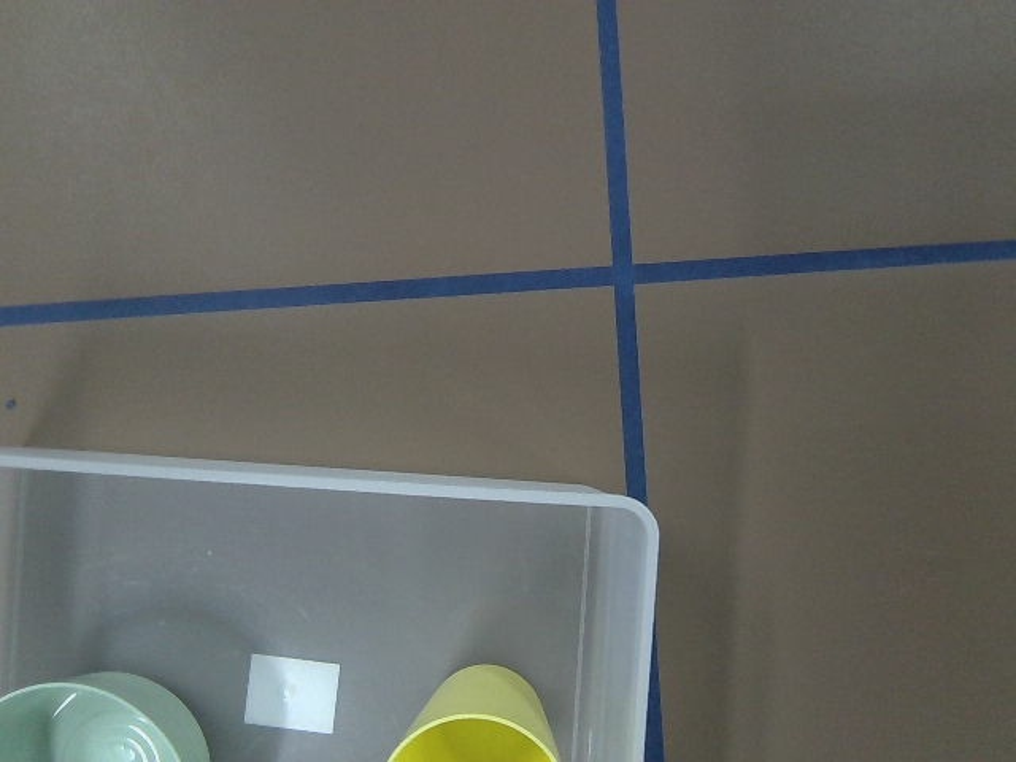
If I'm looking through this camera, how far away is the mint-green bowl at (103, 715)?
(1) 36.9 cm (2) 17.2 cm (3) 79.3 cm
(1) 36.9 cm
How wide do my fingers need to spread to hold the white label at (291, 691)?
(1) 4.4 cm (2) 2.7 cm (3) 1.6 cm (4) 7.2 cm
(1) 4.4 cm
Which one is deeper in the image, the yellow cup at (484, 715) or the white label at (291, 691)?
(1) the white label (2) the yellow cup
(1) the white label
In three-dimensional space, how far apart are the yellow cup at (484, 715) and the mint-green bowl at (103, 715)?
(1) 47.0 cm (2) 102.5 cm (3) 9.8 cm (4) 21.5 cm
(4) 21.5 cm
